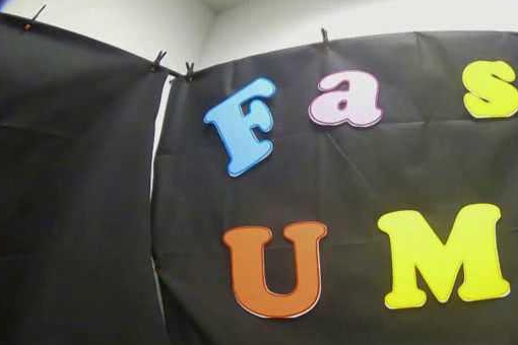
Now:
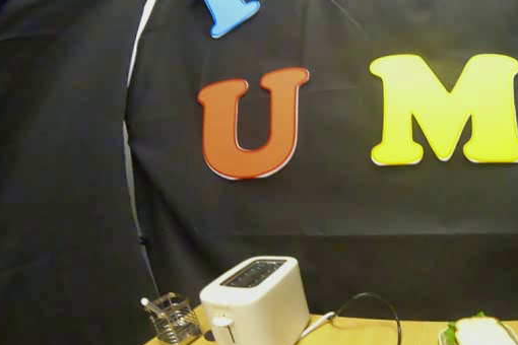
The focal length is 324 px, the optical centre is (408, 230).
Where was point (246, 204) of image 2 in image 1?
[278, 338]
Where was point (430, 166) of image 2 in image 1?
[432, 307]
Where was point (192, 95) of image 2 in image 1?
[217, 235]
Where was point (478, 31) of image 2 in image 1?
[465, 179]
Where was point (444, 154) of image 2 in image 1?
[443, 297]
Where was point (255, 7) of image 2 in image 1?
[268, 148]
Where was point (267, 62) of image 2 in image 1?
[287, 211]
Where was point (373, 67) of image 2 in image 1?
[380, 223]
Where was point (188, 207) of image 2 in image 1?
[220, 334]
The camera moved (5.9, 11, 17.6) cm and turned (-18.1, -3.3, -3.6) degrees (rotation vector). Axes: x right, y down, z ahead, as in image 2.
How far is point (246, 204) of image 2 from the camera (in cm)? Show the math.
Match in image 1: (278, 338)
Lens distortion: too large to triangulate
Estimated depth: about 67.8 cm
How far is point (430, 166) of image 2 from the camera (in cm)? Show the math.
Match in image 1: (432, 307)
Lens distortion: too large to triangulate
Estimated depth: about 63.7 cm
